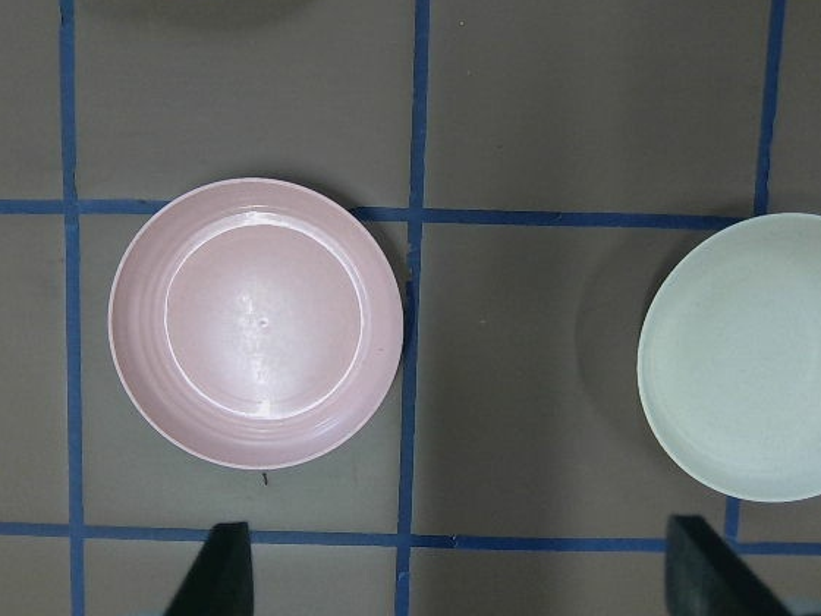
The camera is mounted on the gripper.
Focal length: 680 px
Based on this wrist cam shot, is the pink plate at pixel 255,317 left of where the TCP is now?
Yes.

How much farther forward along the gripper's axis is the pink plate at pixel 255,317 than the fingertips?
Something like 0.330m.

